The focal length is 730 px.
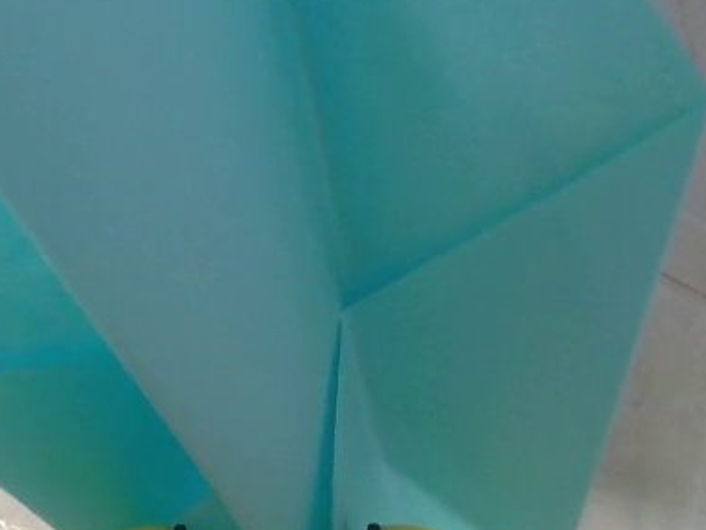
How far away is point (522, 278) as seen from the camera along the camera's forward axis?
0.330 ft

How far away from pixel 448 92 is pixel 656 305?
3.9 centimetres

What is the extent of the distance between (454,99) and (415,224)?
17 millimetres

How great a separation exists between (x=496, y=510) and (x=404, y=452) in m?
0.016

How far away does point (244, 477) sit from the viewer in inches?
3.51

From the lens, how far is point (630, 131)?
9.4cm

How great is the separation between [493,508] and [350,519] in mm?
22

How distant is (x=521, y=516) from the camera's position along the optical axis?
11.0 centimetres

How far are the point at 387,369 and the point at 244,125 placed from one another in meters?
0.040

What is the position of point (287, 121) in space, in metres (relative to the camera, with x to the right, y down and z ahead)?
(-0.009, -0.019, 0.097)

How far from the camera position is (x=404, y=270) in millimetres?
102

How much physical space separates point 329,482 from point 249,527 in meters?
0.015

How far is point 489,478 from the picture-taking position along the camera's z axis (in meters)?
0.109

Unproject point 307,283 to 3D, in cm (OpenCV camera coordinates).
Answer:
(-0.6, 0.3, 10.0)

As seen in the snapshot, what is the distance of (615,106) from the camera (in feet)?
0.307

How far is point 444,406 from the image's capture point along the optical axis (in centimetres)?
10.7

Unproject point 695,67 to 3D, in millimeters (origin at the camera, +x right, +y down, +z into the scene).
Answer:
(40, -23, 92)

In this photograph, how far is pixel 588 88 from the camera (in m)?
0.093
